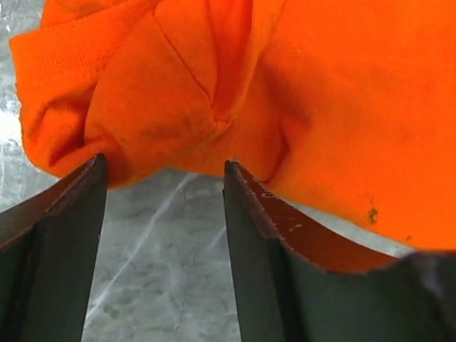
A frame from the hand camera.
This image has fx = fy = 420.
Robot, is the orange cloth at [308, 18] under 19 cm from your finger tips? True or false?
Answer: true
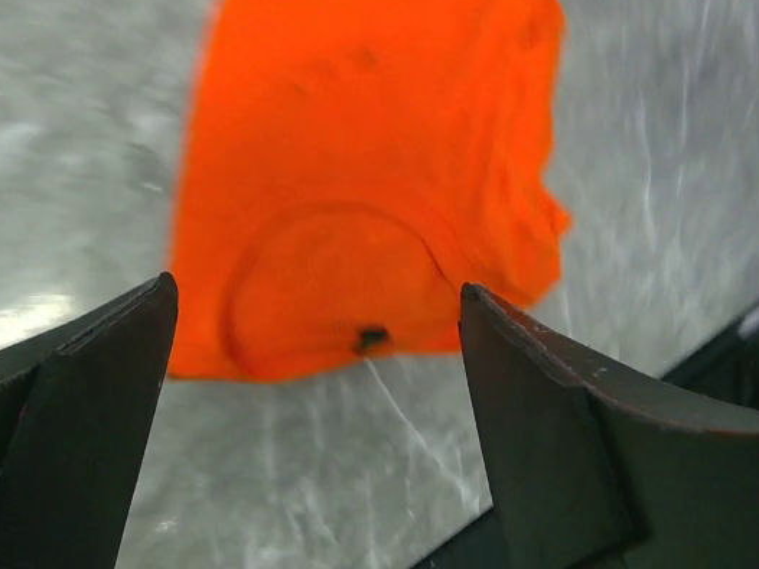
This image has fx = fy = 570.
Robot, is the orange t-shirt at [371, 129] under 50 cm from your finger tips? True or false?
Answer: true
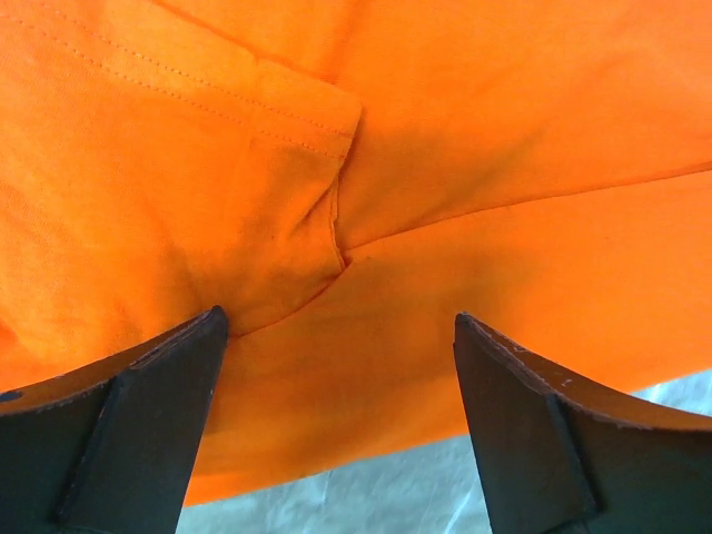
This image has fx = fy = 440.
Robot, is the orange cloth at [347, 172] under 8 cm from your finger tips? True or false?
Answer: true
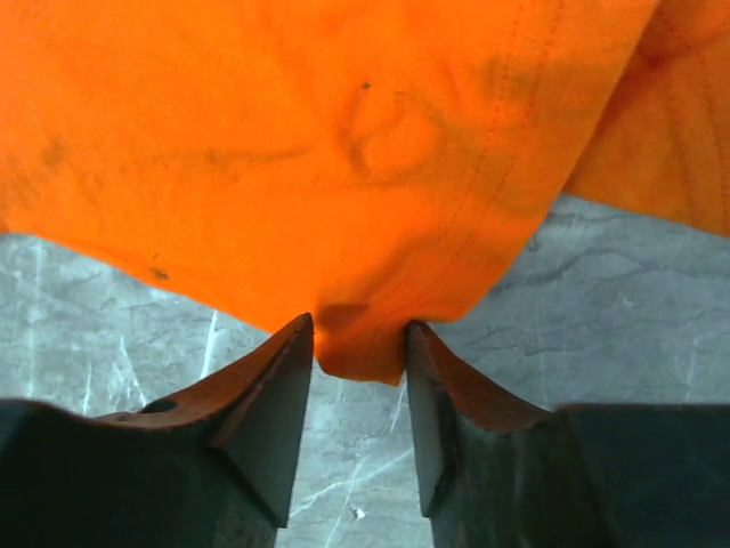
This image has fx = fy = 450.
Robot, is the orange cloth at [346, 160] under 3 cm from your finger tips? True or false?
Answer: false
